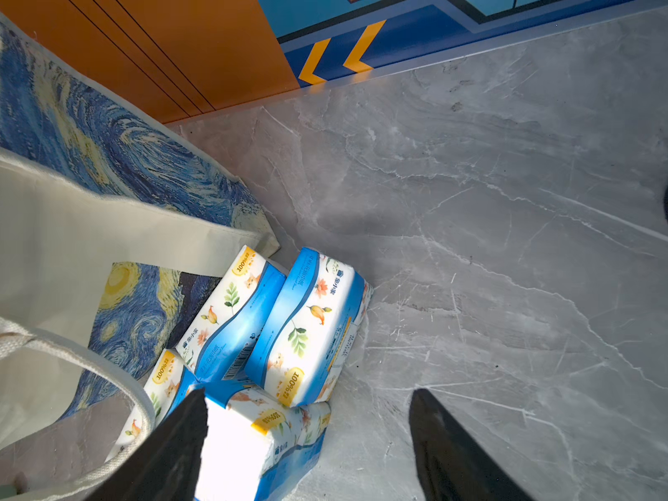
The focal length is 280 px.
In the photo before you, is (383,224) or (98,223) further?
(383,224)

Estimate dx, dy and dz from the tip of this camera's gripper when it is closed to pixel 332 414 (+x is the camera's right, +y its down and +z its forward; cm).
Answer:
(0.5, 12.2, 22.3)

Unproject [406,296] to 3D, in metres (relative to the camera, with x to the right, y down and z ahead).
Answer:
(0.081, 0.048, 0.332)

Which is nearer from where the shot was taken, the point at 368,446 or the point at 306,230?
the point at 368,446

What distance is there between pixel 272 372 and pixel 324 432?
103mm

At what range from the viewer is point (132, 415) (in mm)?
295

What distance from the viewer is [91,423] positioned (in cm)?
41.6

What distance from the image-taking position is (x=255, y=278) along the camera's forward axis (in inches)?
11.68

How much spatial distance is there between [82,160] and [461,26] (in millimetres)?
484

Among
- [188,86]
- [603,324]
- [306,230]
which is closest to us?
[603,324]

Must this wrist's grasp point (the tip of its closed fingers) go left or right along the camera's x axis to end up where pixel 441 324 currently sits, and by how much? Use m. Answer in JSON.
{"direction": "right", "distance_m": 0.121}

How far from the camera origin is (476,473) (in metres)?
0.065

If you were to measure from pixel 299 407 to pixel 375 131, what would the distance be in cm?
34.6

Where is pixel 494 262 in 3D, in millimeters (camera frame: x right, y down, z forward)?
(169, 11, 316)

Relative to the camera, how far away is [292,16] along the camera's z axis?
1.321 feet

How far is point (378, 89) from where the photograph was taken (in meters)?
0.435

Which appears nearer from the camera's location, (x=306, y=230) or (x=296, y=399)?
(x=296, y=399)

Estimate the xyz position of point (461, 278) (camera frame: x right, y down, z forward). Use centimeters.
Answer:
(13.6, 2.8, 32.1)

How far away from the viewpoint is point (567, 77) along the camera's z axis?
350 mm

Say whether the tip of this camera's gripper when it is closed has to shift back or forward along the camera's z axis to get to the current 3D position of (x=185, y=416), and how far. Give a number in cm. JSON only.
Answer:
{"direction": "back", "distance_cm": 1.8}

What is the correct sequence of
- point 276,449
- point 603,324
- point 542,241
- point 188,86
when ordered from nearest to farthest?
point 276,449 → point 603,324 → point 542,241 → point 188,86

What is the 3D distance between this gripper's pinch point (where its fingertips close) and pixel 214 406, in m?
0.170

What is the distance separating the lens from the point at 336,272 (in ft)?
0.884

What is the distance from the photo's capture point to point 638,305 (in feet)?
0.892

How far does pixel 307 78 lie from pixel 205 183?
27.6 cm

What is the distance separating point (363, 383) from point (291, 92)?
462 mm

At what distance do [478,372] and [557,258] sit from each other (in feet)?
0.432
